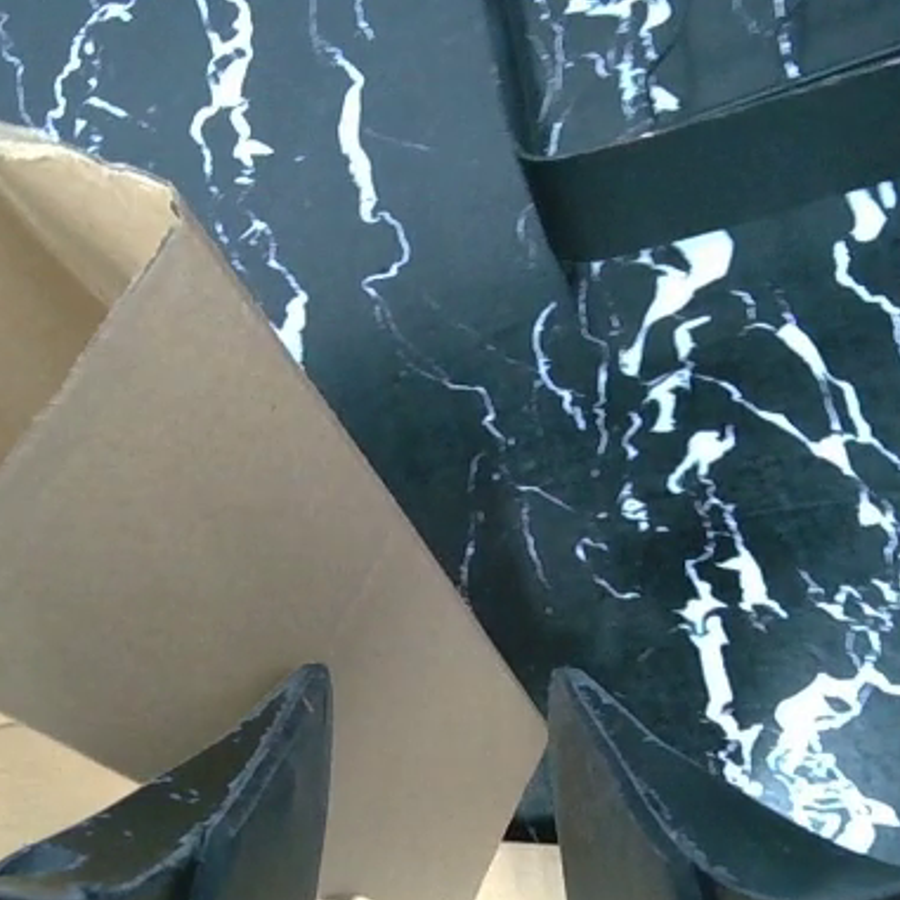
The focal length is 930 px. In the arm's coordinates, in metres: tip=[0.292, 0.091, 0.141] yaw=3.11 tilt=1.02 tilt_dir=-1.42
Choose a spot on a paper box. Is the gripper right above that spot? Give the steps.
Paper box: pixel (53, 336)
Spot straight below the gripper: (569, 686)
Gap right in the image ≈ -0.070 m
Gap up in the image ≈ 0.065 m
Image right, in the arm's axes = (cos(yaw), sin(yaw)) = (cos(3.11), sin(3.11)) = (-1.000, 0.032)
Image up, in the arm's axes = (-sin(yaw), cos(yaw)) = (-0.032, -1.000)
Move = gap right * image right + gap up * image up = -0.070 * (-1.000, 0.032) + 0.065 * (-0.032, -1.000) = (0.068, -0.067) m
New position = tip + move = (0.292, 0.091) + (0.068, -0.067) = (0.360, 0.024) m
Distance to move = sqrt(0.068^2 + (-0.067)^2) = 0.095 m
Lined up (within 0.02 m)? 0.095 >= 0.02, so no
